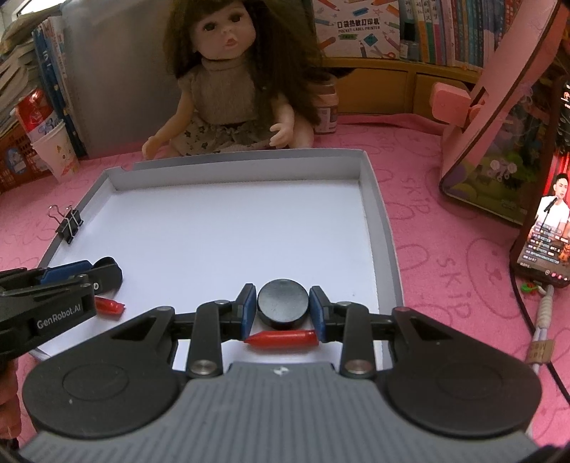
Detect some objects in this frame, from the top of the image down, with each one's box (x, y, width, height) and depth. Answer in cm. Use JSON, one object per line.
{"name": "doll", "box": [142, 0, 186, 159], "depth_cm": 25.2}
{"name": "white label printer box", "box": [312, 0, 88, 59], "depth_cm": 26.7}
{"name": "white shallow box", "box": [33, 149, 370, 220], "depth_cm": 22.8}
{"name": "black binder clip", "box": [48, 205, 35, 39], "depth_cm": 21.4}

